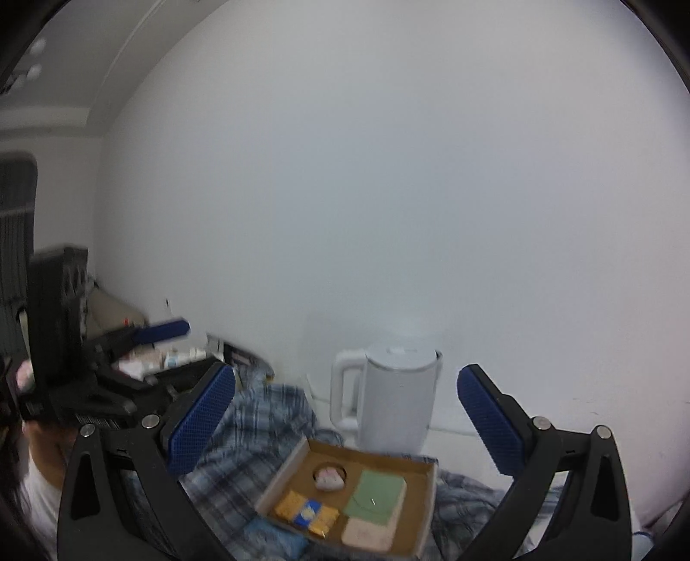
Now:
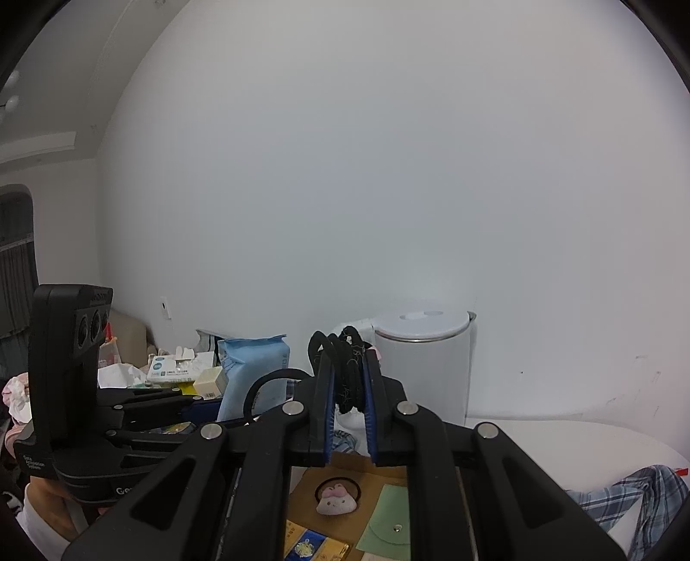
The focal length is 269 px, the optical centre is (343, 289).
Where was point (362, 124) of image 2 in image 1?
[378, 193]
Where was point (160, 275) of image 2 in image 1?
[169, 275]
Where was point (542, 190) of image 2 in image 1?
[508, 268]
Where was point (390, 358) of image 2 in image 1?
[376, 381]
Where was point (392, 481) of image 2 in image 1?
[369, 468]
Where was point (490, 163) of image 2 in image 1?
[471, 243]
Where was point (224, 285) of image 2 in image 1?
[236, 298]
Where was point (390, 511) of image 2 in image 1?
[368, 488]
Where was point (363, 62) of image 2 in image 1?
[387, 135]
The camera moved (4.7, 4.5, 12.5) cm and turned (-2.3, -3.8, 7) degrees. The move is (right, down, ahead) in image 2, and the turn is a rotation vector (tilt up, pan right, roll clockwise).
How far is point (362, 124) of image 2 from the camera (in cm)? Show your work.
Same point in image 1: (378, 193)
Lens distortion: too large to triangulate
Depth: about 37.8 cm
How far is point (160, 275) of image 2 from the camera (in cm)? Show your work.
Same point in image 1: (169, 275)
Lens distortion: too large to triangulate
Depth: about 85.2 cm
